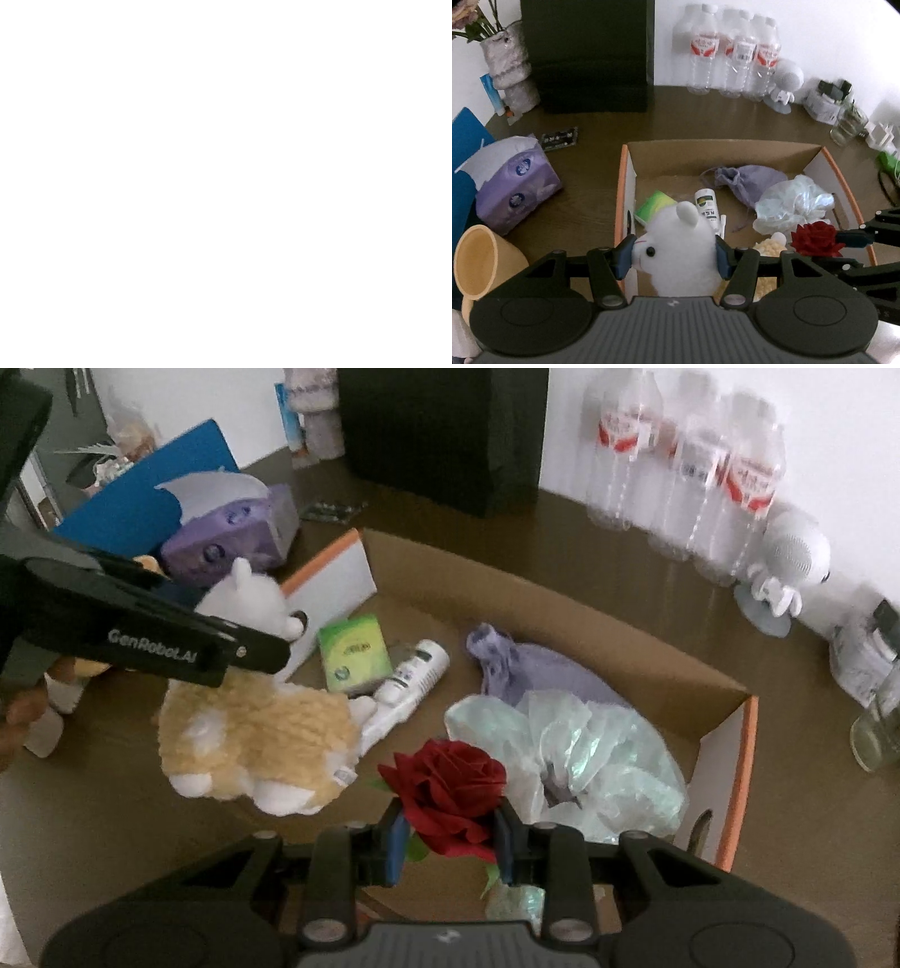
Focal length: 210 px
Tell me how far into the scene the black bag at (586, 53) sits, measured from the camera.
29.8 centimetres from the camera.
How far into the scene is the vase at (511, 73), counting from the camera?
Looks like 30.6 centimetres.
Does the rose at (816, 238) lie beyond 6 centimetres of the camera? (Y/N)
Y.
